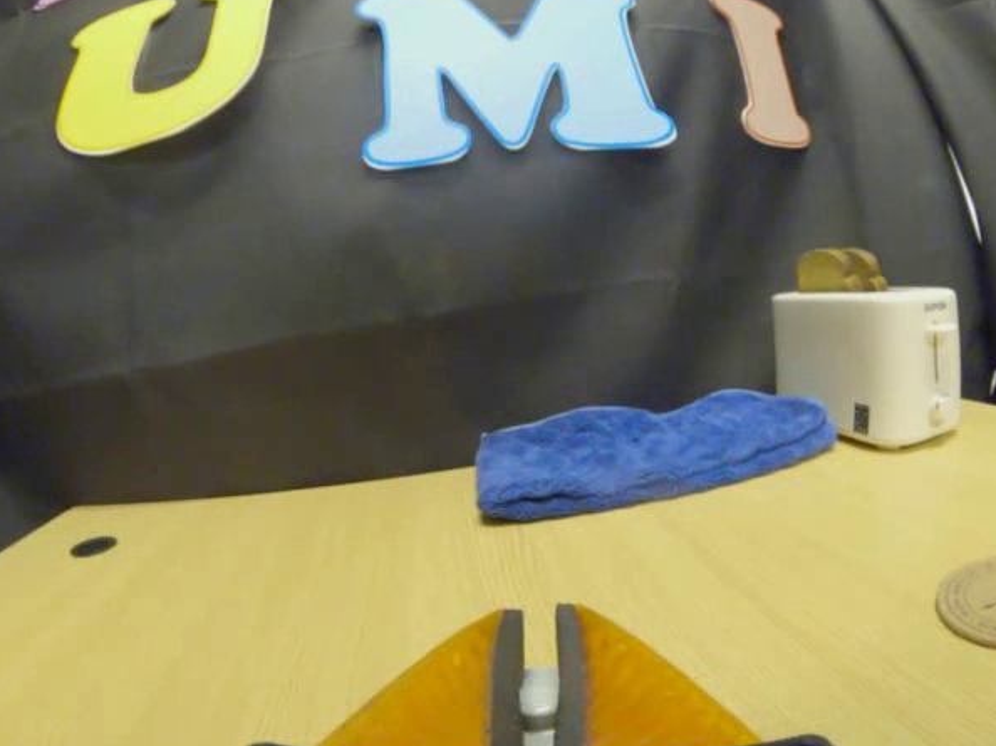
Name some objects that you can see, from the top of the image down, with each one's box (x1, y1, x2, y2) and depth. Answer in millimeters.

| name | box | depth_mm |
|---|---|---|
| white toaster | [773, 287, 961, 448] | 431 |
| blue towel | [475, 389, 837, 520] | 509 |

